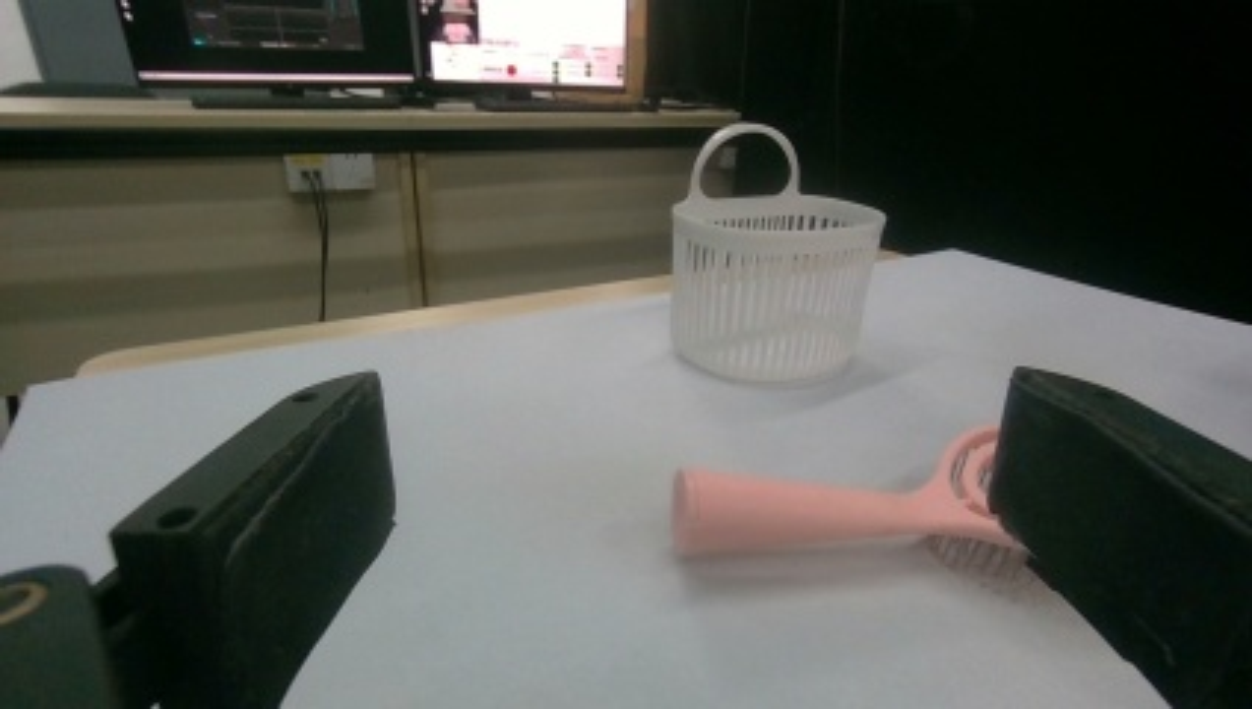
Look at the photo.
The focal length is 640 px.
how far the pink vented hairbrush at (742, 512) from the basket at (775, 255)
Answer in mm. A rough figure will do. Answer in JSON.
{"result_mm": 165}
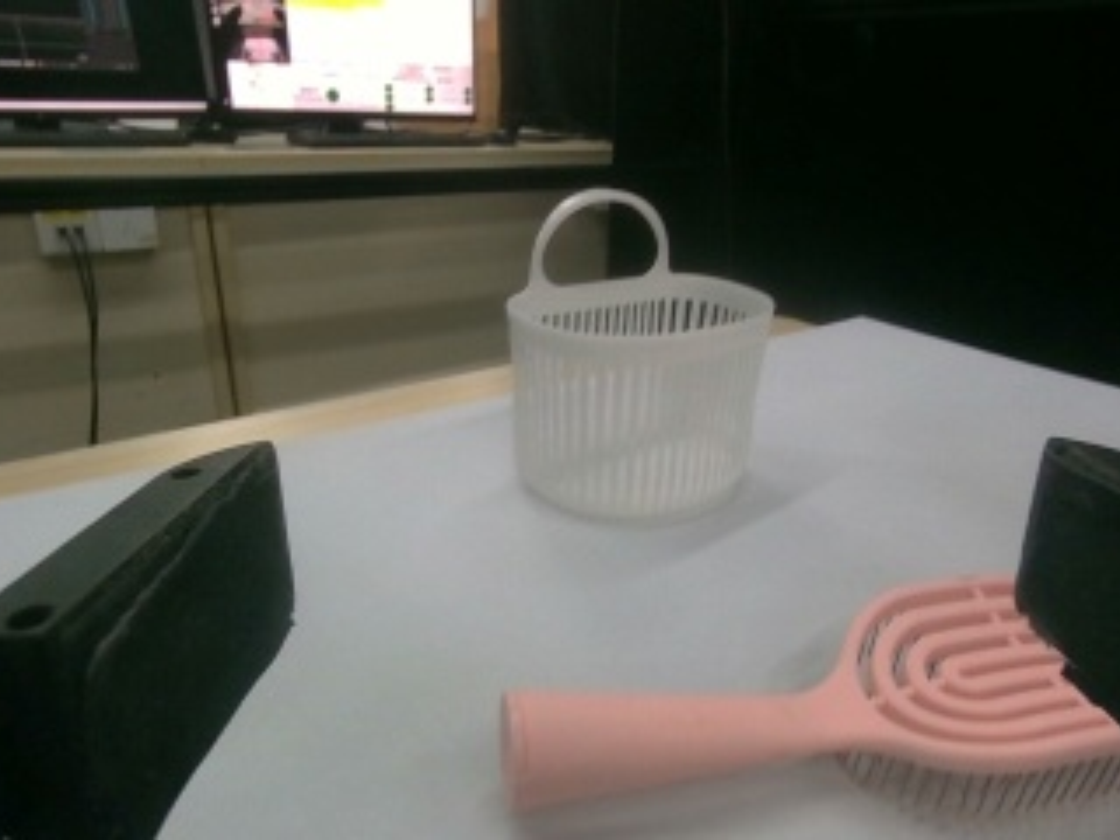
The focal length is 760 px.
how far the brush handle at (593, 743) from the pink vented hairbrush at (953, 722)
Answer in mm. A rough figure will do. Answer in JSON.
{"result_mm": 104}
